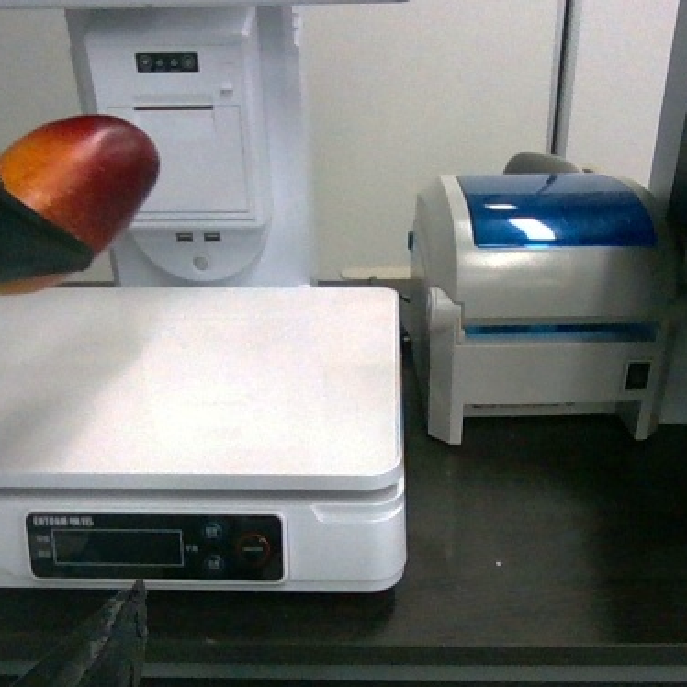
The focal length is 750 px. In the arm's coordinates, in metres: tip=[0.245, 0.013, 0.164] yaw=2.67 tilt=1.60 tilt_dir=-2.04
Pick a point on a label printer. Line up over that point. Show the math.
Label printer: pixel (551, 298)
Spot straight below the gripper: below the image
Gap right in the image ≈ 0.109 m
Gap up in the image ≈ 0.416 m
Image right, in the arm's axes = (cos(yaw), sin(yaw)) = (cos(2.67), sin(2.67)) = (-0.891, 0.454)
Image up, in the arm's axes = (-sin(yaw), cos(yaw)) = (-0.454, -0.891)
Move = gap right * image right + gap up * image up = 0.109 * (-0.891, 0.454) + 0.416 * (-0.454, -0.891) = (-0.286, -0.321) m
New position = tip + move = (0.245, 0.013) + (-0.286, -0.321) = (-0.041, -0.308) m
Length of the move = sqrt((-0.286)^2 + (-0.321)^2) = 0.430 m
Lined up already (within 0.02 m)? 0.430 >= 0.02, so no
